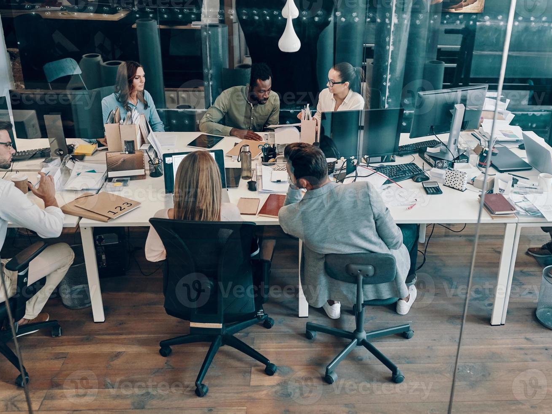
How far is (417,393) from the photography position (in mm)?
2397

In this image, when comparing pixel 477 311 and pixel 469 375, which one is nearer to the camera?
pixel 469 375

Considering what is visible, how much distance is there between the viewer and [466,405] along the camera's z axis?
7.62 feet

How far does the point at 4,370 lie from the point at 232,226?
4.27ft

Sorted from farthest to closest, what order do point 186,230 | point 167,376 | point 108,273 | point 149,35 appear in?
point 149,35 → point 108,273 → point 167,376 → point 186,230

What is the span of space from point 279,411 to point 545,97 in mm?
1862

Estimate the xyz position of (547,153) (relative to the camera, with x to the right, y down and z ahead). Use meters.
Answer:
(1.42, -0.28, 2.79)

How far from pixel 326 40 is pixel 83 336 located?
2.74m

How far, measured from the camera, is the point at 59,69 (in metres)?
4.17

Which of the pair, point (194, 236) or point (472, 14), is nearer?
point (194, 236)

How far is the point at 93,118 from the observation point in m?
3.54

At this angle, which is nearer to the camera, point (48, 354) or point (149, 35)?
point (48, 354)

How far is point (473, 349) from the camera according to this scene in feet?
8.68

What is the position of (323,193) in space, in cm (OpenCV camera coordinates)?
(19, -5, 226)

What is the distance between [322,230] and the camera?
228 centimetres

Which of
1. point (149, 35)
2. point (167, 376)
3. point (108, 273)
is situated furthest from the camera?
point (149, 35)

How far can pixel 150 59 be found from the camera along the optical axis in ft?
14.1

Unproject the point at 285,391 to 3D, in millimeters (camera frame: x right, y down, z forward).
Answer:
(45, 822, 2480)

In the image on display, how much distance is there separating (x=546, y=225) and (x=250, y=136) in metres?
1.86

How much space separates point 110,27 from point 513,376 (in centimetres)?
353

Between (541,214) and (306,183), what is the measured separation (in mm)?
1244

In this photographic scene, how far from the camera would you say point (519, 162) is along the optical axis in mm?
3128

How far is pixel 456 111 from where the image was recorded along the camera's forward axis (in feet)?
10.4
